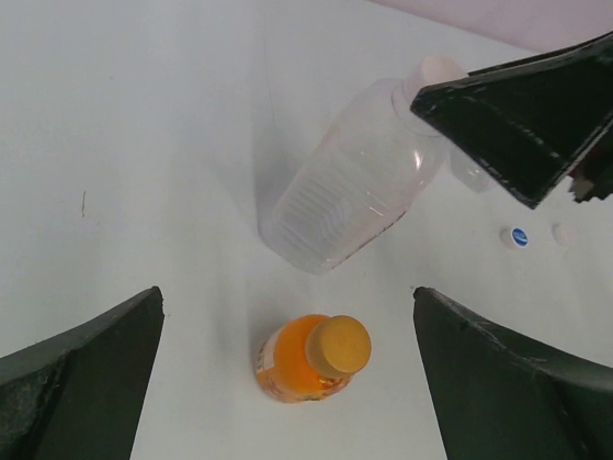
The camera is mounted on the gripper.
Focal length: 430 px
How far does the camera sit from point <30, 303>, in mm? About 319 millimeters.
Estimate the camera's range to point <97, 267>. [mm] About 349 millimeters.
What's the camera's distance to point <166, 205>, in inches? About 15.5 inches.
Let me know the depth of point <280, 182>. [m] About 0.455 meters.
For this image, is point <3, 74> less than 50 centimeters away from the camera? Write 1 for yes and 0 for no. 1
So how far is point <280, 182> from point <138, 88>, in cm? About 17.3 centimeters.
